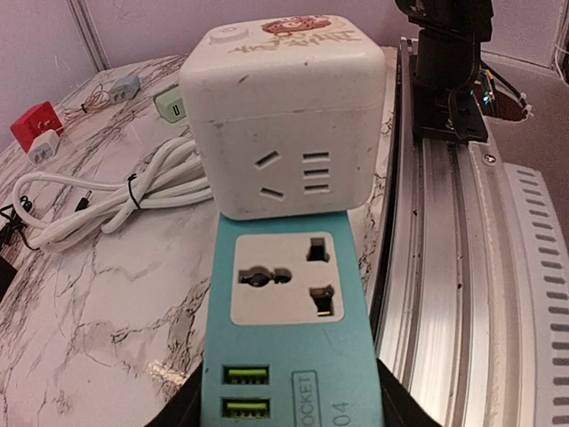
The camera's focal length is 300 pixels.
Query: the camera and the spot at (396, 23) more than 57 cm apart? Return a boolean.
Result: false
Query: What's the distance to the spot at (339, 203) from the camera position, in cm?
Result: about 8.9 cm
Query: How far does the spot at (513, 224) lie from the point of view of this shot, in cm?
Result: about 16.3 cm
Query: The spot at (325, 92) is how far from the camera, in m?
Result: about 0.066 m
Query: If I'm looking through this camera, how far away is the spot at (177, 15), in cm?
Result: about 49.4 cm
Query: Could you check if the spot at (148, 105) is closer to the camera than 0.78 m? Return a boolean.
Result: true
